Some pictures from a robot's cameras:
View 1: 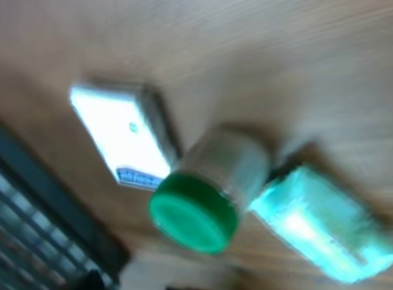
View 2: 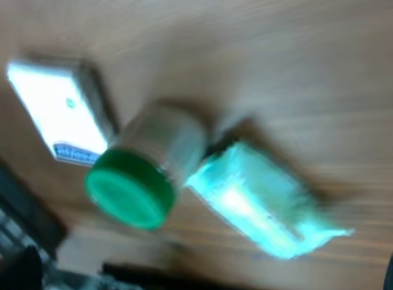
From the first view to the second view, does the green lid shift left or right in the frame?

left

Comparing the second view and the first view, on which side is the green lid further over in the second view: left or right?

left

